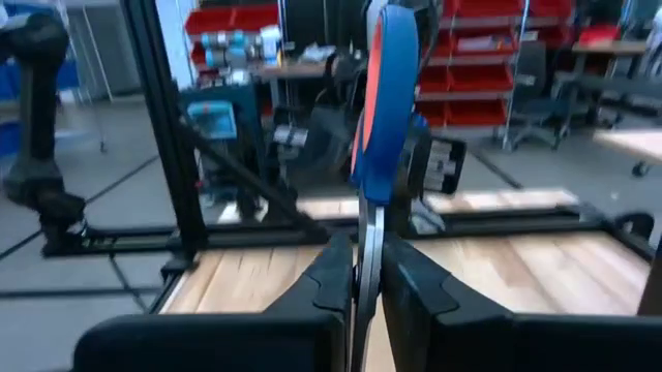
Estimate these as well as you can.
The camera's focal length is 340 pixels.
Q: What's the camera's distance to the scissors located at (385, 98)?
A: roughly 8.3 centimeters
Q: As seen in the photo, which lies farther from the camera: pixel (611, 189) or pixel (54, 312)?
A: pixel (611, 189)
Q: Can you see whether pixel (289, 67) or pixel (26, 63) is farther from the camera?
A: pixel (289, 67)
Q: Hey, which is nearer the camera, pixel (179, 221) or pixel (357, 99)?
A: pixel (357, 99)
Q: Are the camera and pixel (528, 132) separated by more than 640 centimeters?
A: no
